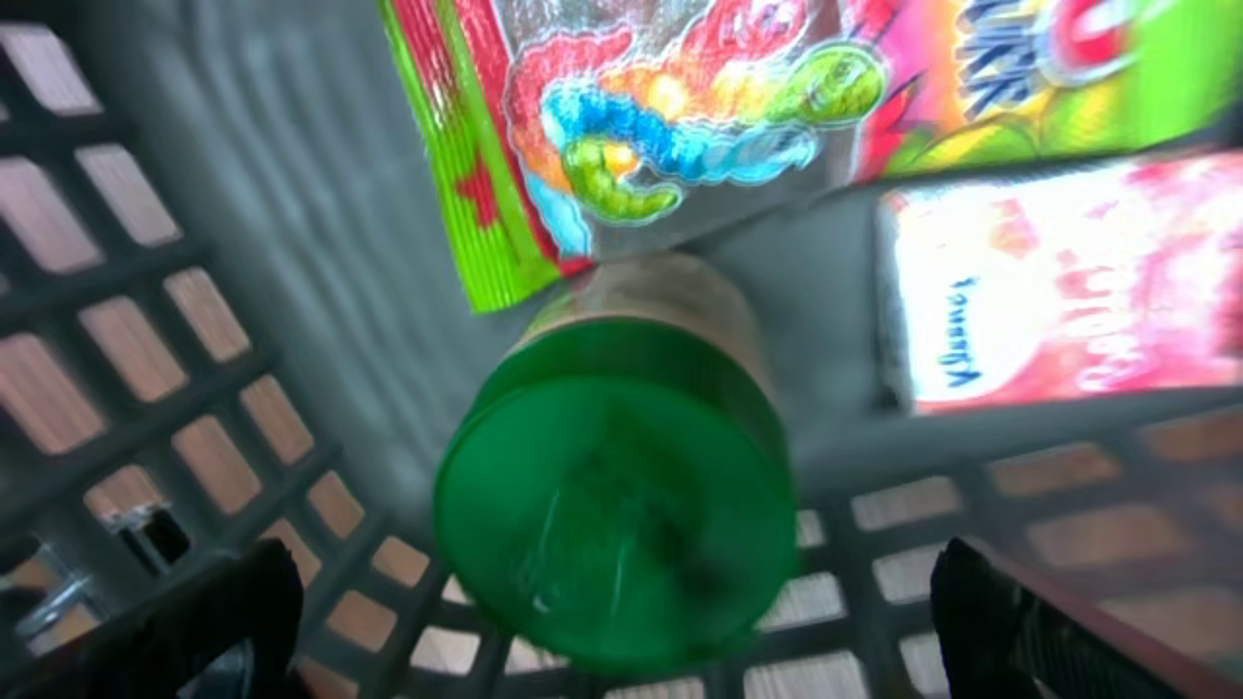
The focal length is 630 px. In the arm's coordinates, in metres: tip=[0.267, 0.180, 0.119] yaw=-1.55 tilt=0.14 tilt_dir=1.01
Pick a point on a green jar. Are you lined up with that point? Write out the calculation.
Green jar: pixel (614, 492)
Where the gripper would land: (627, 519)
Error right in the picture ≈ -0.002 m
Error up in the picture ≈ 0.005 m
Picture right, in the arm's axes = (cos(yaw), sin(yaw)) = (cos(-1.55), sin(-1.55)) = (0.021, -1.000)
Picture up, in the arm's axes = (-sin(yaw), cos(yaw)) = (1.000, 0.021)
Move = error right * picture right + error up * picture up = -0.002 * (0.021, -1.000) + 0.005 * (1.000, 0.021) = (0.005, 0.002) m
Goal = tip + move = (0.267, 0.180) + (0.005, 0.002) = (0.272, 0.182) m
Distance to move = sqrt(0.005^2 + 0.002^2) = 0.005 m
Lined up (within 0.02 m)? 0.005 < 0.02, so yes
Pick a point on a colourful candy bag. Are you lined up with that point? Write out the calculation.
Colourful candy bag: pixel (1063, 294)
Where the gripper would land: (627, 519)
Error right in the picture ≈ 0.091 m
Error up in the picture ≈ 0.029 m
Picture right, in the arm's axes = (cos(yaw), sin(yaw)) = (cos(-1.55), sin(-1.55)) = (0.021, -1.000)
Picture up, in the arm's axes = (-sin(yaw), cos(yaw)) = (1.000, 0.021)
Move = error right * picture right + error up * picture up = 0.091 * (0.021, -1.000) + 0.029 * (1.000, 0.021) = (0.031, -0.090) m
Goal = tip + move = (0.267, 0.180) + (0.031, -0.090) = (0.298, 0.090) m
Distance to move = sqrt(0.031^2 + (-0.090)^2) = 0.095 m
Lined up (within 0.02 m)? 0.095 >= 0.02, so no
